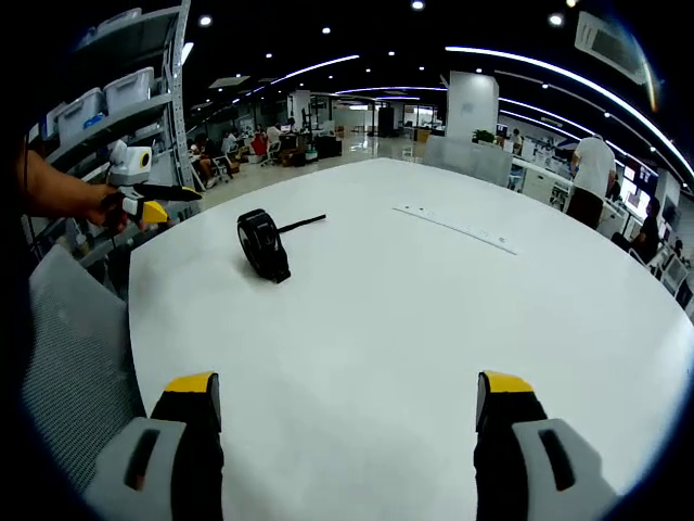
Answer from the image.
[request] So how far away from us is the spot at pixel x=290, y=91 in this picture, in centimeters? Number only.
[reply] 477.0
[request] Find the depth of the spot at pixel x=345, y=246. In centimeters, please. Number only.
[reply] 38.8
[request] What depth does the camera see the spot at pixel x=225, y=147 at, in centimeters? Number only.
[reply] 390.8
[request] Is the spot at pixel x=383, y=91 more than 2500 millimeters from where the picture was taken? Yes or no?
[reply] Yes
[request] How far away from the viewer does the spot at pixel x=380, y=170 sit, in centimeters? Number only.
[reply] 85.1
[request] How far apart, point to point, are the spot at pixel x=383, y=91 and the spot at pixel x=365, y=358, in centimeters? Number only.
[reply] 677.4
